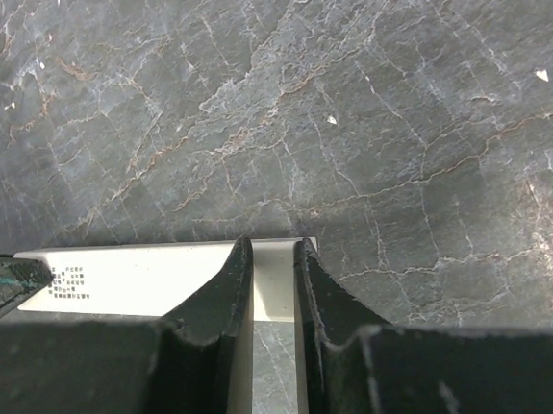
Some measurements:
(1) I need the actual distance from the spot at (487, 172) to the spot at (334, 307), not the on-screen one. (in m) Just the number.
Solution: 0.090
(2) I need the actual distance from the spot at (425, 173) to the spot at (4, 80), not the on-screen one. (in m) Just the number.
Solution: 0.235
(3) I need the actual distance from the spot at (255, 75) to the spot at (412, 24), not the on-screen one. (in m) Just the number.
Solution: 0.064
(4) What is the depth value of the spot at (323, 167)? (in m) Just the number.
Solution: 0.166
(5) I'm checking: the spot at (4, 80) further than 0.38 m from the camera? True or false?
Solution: false
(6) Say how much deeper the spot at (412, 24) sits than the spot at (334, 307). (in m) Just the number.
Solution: 0.063
